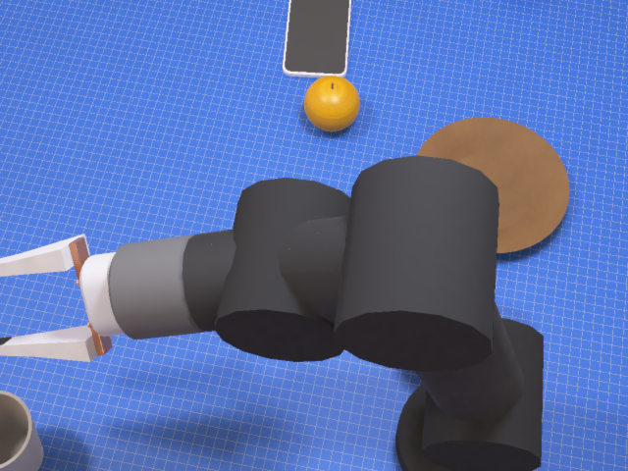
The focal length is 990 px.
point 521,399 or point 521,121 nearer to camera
Point 521,399.
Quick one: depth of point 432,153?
107.7 cm.
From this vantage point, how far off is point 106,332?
75.3 cm.
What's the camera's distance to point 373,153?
109.7 cm.
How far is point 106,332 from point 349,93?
43.7 cm.
